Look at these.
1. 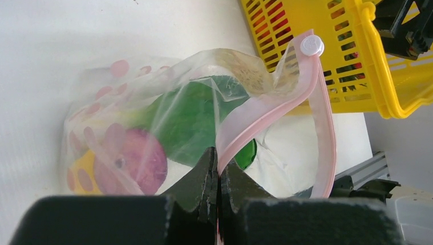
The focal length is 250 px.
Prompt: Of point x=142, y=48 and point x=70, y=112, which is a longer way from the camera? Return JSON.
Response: {"estimate": "point x=142, y=48"}

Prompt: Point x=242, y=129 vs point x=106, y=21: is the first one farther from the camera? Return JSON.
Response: {"estimate": false}

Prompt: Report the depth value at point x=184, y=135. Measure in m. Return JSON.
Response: {"estimate_m": 0.219}

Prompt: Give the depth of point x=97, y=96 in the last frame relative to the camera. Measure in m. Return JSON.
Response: {"estimate_m": 0.318}

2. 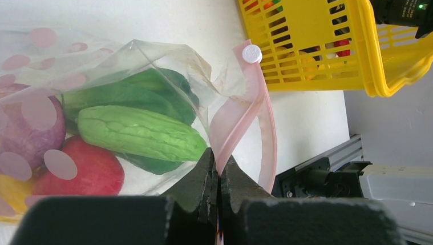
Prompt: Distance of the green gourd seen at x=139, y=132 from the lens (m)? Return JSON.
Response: {"estimate_m": 0.220}

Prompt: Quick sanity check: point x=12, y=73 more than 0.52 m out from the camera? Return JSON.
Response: {"estimate": false}

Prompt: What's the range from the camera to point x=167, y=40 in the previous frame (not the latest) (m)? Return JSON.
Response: {"estimate_m": 0.393}

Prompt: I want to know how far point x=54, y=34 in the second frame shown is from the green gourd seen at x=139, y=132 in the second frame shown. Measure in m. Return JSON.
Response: {"estimate_m": 0.209}

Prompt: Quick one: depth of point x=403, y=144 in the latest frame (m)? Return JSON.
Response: {"estimate_m": 0.693}

